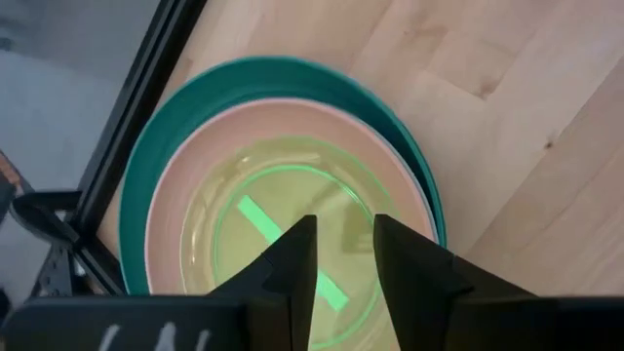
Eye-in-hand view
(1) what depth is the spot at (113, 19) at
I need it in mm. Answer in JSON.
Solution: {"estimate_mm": 1583}
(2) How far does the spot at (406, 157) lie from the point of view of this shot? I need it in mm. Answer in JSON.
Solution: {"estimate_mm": 187}
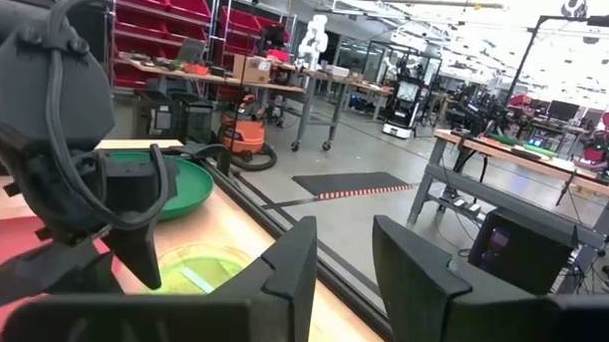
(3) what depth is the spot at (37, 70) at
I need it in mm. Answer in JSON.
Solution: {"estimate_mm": 192}
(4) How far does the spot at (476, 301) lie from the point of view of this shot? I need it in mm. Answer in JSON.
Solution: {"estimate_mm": 54}
